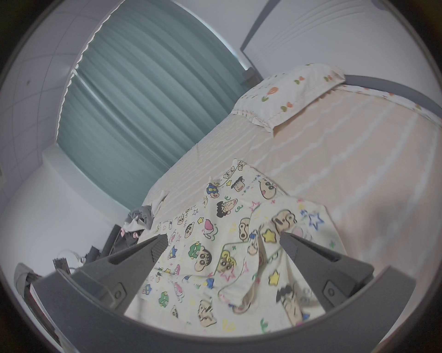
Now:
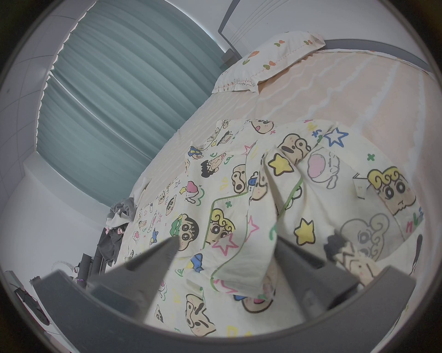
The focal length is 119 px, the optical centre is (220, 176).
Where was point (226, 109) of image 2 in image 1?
[243, 144]
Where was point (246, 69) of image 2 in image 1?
[265, 107]
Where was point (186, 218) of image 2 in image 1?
[203, 250]
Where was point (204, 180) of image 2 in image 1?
[218, 219]
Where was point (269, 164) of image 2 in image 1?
[262, 235]
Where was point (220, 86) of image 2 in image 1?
[239, 109]
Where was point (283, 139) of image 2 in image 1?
[277, 213]
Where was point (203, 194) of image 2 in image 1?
[217, 232]
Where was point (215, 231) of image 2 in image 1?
[223, 264]
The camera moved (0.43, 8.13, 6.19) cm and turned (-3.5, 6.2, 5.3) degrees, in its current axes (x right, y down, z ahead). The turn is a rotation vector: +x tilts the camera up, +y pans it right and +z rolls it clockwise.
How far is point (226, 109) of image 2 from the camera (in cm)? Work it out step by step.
In image 1: (243, 144)
Lens distortion: too large to triangulate
Estimated depth ≈ 40.3 cm
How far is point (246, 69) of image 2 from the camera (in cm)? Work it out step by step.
In image 1: (265, 107)
Lens distortion: too large to triangulate
Estimated depth ≈ 30.3 cm
